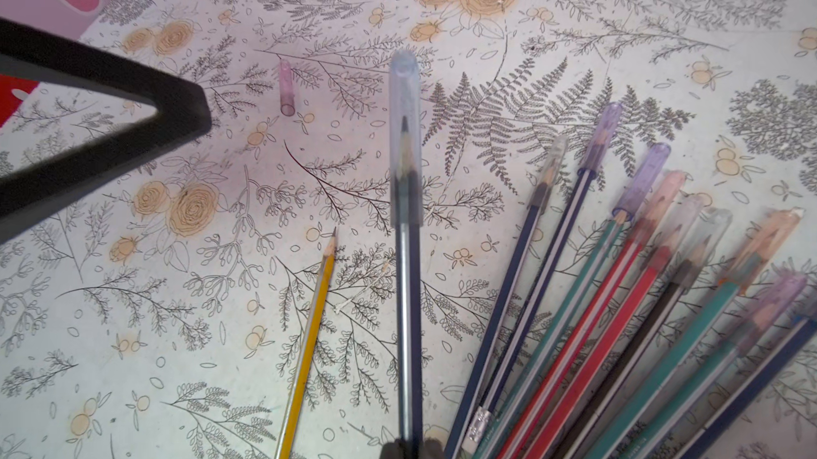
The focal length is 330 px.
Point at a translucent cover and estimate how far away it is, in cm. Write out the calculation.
Location: (650, 166)
Endpoints: (624, 211), (664, 144)
Apparent span = √((664 − 624)² + (211 − 144)²) = 78 px
Actual span ≈ 4.5 cm
Distance from the camera = focal length × actual span / apparent span = 330 × 4.5 / 78 = 19.0 cm
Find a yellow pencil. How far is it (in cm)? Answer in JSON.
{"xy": [290, 424], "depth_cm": 17.2}
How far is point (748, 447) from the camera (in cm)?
14.2
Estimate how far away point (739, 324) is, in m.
0.15
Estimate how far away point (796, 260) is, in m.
0.16
